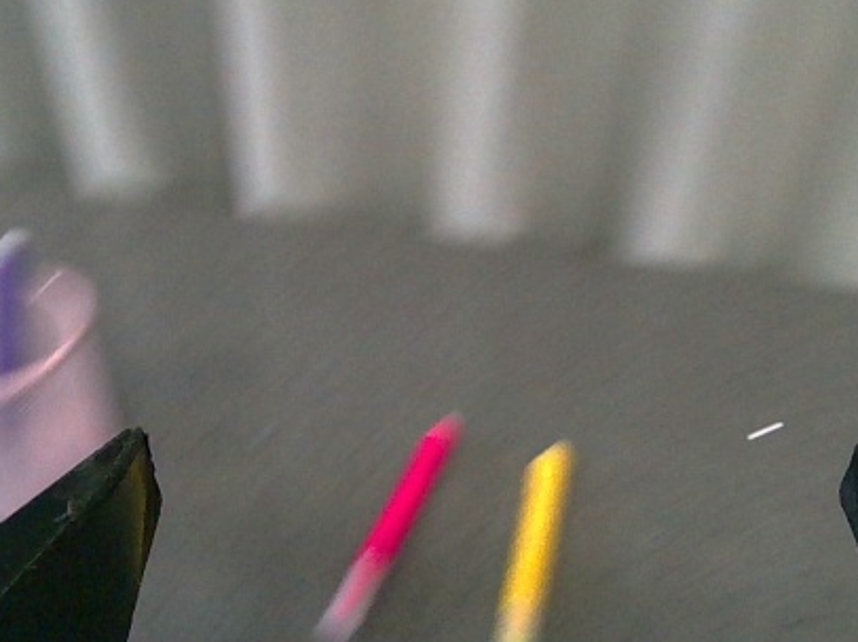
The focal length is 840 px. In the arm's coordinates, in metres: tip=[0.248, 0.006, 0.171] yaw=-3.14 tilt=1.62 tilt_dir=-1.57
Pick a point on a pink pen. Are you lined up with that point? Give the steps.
Pink pen: pixel (343, 617)
Going straight down, the gripper lands: below the picture
Gap right in the picture: about -0.051 m
Gap up in the picture: about 0.200 m
Picture right, in the arm's axes = (cos(yaw), sin(yaw)) = (cos(-3.14), sin(-3.14)) = (-1.000, -0.002)
Picture up, in the arm's axes = (-sin(yaw), cos(yaw)) = (0.002, -1.000)
Move = gap right * picture right + gap up * picture up = -0.051 * (-1.000, -0.002) + 0.200 * (0.002, -1.000) = (0.051, -0.200) m
Target = tip + move = (0.248, 0.006) + (0.051, -0.200) = (0.299, -0.194) m
Distance to move = sqrt(0.051^2 + (-0.200)^2) = 0.206 m
Lined up (within 0.02 m)? 0.206 >= 0.02, so no
